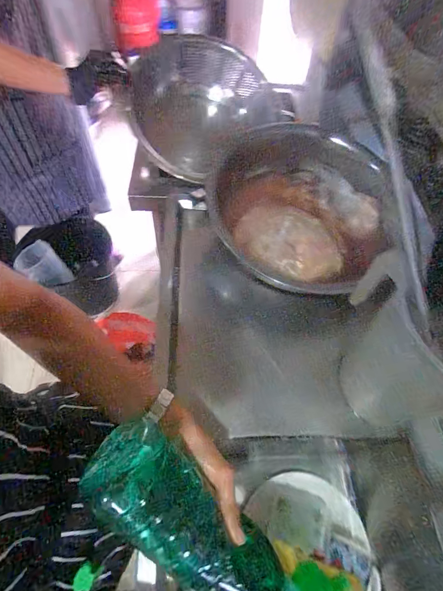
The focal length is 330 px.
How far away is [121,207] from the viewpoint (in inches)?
79.74

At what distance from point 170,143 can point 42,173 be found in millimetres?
547

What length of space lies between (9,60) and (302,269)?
73.6cm

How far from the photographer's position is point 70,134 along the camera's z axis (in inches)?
42.32

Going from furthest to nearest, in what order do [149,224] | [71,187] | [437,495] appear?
[149,224]
[71,187]
[437,495]

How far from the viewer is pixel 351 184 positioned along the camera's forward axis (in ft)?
2.36

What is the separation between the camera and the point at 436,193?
2.405 feet

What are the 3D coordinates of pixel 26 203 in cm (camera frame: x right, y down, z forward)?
(-72.4, -34.2, 121.3)

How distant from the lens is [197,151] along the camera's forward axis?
875 millimetres

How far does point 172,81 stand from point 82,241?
769mm

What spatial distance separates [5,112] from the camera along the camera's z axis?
959 millimetres

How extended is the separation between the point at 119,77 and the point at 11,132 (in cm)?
53.0

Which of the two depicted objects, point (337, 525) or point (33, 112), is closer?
point (337, 525)

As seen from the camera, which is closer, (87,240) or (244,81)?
(244,81)

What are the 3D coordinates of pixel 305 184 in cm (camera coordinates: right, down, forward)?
(19.2, -25.5, 75.2)

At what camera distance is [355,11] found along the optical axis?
29.68 inches

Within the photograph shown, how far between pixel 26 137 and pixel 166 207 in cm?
62.3

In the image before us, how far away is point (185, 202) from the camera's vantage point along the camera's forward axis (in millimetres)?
766

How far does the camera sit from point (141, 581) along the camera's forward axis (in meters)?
0.40

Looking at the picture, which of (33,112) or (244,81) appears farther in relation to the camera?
(33,112)

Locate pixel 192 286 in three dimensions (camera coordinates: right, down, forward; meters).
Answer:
(-0.063, -0.019, 0.704)

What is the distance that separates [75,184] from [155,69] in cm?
56.2

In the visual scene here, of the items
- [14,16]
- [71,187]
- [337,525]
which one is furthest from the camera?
[71,187]
